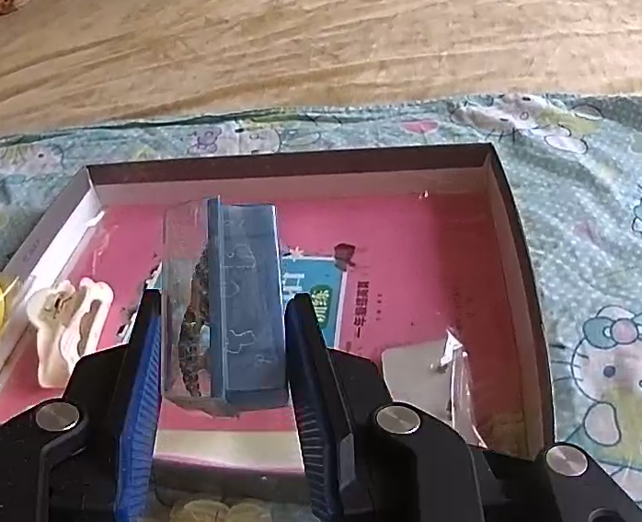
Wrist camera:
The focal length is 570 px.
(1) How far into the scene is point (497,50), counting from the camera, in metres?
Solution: 0.546
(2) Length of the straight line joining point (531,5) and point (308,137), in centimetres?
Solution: 39.4
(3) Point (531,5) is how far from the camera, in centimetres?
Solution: 62.6
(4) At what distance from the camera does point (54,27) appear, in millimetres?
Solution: 836
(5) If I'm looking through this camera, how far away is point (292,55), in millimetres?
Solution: 584
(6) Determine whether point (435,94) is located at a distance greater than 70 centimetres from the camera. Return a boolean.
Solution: False
